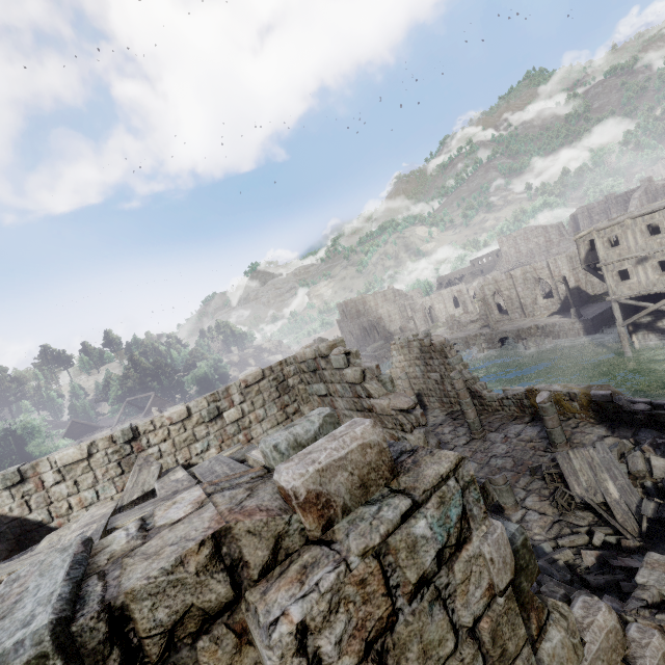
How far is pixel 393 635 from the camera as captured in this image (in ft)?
4.74

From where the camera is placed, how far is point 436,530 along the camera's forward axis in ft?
5.41

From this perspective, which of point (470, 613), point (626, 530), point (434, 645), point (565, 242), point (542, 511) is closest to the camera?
point (434, 645)

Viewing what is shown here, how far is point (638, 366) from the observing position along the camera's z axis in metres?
24.2

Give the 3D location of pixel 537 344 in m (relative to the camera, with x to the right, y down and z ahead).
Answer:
(22.87, 1.33, 37.06)

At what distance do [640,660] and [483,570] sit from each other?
115 inches

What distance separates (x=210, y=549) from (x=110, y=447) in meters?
9.81

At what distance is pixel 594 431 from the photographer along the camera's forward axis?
13.0m

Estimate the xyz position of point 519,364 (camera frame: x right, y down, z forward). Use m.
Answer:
(19.14, 3.25, 34.12)

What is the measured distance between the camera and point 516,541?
233 cm

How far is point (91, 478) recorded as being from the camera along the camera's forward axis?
29.1 feet

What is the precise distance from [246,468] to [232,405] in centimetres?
569

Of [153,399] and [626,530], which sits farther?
[153,399]

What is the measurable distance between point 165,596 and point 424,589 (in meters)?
1.13

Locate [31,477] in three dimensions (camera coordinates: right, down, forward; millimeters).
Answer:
(-7499, 3614, 8289)

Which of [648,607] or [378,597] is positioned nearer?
[378,597]

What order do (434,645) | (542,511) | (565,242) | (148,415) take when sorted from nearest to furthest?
(434,645)
(542,511)
(148,415)
(565,242)

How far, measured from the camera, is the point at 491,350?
4200cm

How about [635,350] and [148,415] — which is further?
[148,415]

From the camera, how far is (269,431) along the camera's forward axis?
37.3 feet

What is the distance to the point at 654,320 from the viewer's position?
26.7 meters

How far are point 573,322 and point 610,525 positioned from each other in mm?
31978

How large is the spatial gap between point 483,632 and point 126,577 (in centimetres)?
174
